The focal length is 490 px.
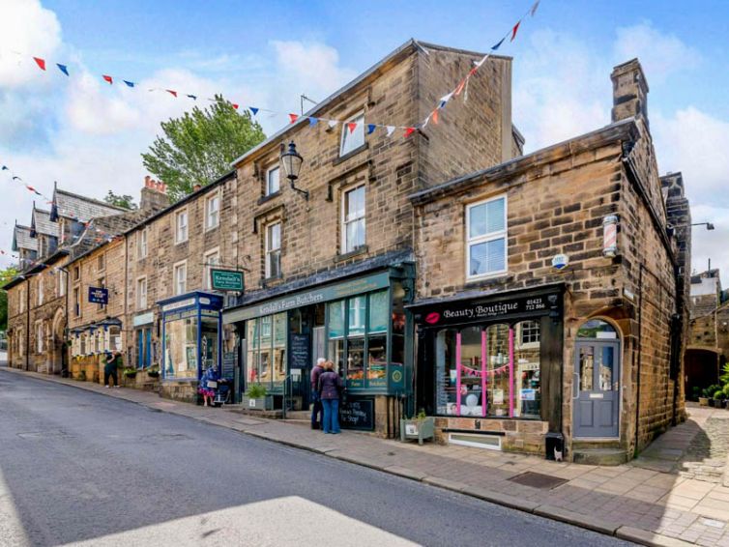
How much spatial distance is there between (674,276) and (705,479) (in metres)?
8.76

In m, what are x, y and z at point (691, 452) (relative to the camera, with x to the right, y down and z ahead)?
(6.23, 3.41, 9.27)

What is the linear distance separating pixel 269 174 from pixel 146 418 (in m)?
8.51

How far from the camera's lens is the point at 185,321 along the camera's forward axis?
17859mm

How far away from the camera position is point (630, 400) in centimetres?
862

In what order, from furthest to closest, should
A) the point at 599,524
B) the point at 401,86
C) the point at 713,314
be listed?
the point at 713,314, the point at 401,86, the point at 599,524

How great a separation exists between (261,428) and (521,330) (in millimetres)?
6465

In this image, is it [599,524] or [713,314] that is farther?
[713,314]

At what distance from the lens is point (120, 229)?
1123 inches

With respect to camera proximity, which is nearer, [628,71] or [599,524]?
[599,524]

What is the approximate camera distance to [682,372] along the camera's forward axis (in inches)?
569

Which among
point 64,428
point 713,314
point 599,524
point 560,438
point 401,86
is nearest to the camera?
point 599,524

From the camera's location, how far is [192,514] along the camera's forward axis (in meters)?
5.23

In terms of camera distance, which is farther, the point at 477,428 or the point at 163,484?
the point at 477,428

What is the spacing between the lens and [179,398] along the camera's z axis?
17422 millimetres

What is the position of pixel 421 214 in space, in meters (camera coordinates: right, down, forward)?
(1.31, -1.38, 11.30)

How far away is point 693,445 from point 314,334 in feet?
31.1

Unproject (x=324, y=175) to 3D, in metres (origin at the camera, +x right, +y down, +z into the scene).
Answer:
(-1.15, -2.82, 14.02)

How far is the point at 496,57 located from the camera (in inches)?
617

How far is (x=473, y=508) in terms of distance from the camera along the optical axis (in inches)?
237

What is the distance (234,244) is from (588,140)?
1251 centimetres

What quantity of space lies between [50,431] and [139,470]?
168 inches

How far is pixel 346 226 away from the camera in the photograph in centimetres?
1344
